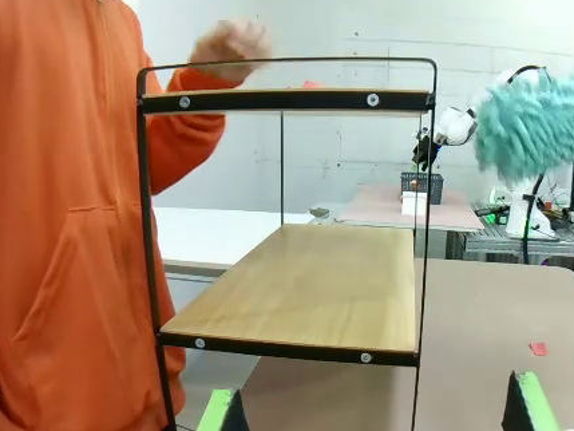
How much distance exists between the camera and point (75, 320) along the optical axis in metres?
0.509

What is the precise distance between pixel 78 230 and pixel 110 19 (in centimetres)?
30.0

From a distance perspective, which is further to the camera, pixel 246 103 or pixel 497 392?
pixel 497 392

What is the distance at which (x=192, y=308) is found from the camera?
0.409m

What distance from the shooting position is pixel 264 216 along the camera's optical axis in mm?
1607

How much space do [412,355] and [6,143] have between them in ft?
1.415

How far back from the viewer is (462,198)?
2439mm

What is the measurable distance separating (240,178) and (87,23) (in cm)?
269.3

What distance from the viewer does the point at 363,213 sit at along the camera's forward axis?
2.074 meters

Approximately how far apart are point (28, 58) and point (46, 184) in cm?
13.6

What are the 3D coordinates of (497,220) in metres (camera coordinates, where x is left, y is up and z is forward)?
(-1.012, -0.014, 2.195)

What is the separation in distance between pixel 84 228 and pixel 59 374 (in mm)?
170

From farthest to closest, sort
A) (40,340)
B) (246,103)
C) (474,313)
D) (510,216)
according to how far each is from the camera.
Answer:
1. (510,216)
2. (474,313)
3. (40,340)
4. (246,103)

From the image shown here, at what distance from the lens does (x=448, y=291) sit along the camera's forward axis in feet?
2.918

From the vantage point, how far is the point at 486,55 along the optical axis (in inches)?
129.65

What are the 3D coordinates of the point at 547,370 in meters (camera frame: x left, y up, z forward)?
(-0.353, -0.209, 0.570)

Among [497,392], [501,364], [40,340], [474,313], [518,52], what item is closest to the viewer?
[40,340]

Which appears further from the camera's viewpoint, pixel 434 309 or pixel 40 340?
pixel 434 309

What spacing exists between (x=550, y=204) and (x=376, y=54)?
1736 millimetres

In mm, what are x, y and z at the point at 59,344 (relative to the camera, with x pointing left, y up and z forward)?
(262, -141, 499)

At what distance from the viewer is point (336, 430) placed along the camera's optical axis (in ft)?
1.578

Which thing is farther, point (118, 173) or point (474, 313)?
point (474, 313)

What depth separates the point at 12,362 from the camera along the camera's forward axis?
1.536 ft
